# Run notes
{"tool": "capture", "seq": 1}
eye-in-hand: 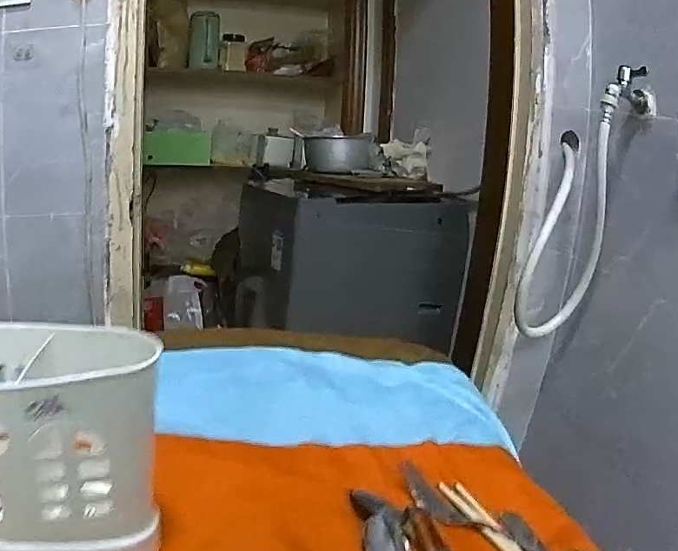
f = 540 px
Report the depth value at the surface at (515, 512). 14.9 inches
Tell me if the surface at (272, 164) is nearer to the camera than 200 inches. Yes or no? yes
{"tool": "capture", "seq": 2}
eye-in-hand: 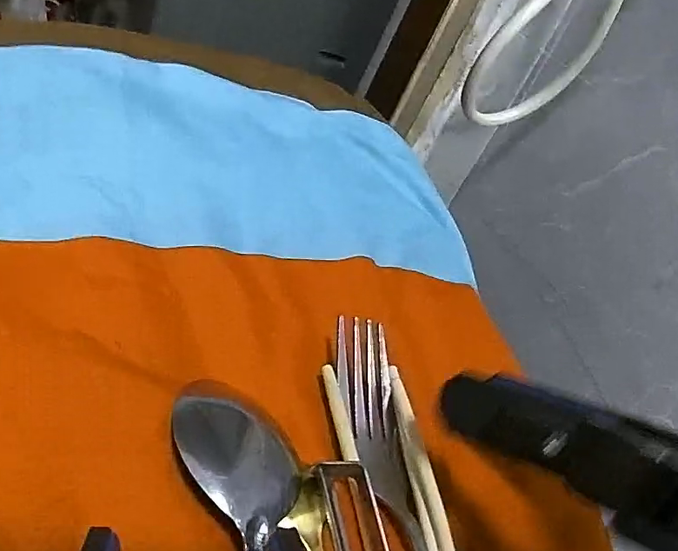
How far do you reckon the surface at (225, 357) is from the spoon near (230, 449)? 1.5 inches
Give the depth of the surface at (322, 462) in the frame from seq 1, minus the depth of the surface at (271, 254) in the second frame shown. 7.2 inches
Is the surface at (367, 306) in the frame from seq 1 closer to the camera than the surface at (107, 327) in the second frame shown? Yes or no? no
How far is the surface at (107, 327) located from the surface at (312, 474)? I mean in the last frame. 3.0 inches
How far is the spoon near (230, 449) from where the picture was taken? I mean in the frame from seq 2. 5.3 inches
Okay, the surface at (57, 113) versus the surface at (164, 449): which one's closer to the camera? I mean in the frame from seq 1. the surface at (164, 449)
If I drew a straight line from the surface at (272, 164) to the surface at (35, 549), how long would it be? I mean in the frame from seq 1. 74.3 inches
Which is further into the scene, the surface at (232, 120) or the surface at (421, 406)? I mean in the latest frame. the surface at (232, 120)
